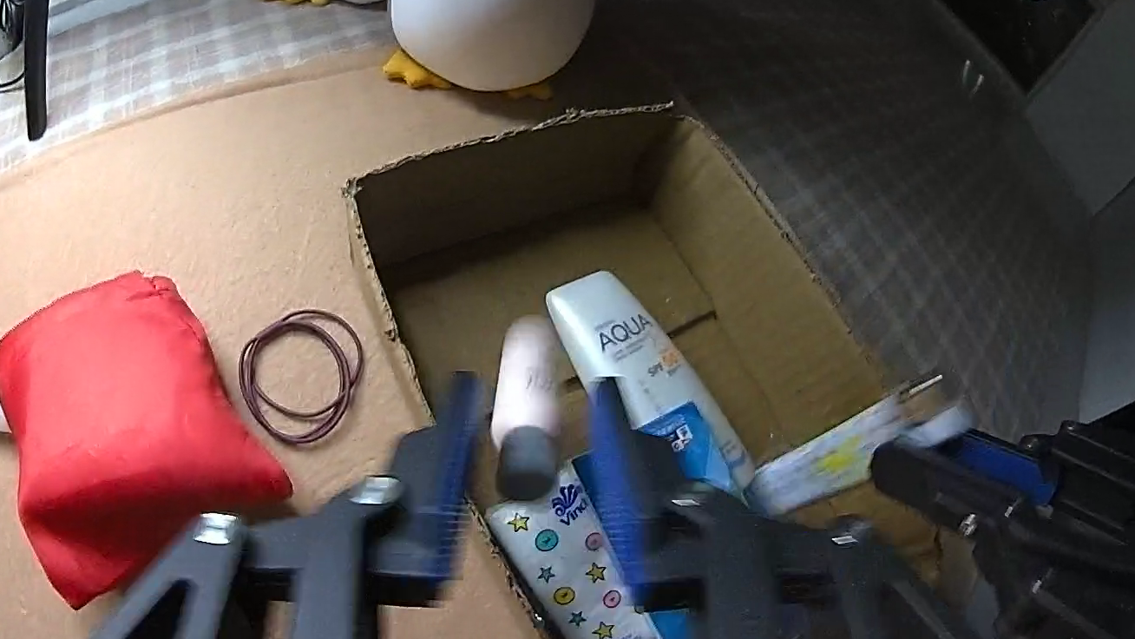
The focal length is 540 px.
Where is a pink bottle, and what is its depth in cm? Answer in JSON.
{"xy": [527, 395], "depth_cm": 11.7}
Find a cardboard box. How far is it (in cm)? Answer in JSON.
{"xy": [777, 234], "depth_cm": 22.9}
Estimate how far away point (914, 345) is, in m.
0.311
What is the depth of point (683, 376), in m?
0.210
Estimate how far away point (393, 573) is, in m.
0.066
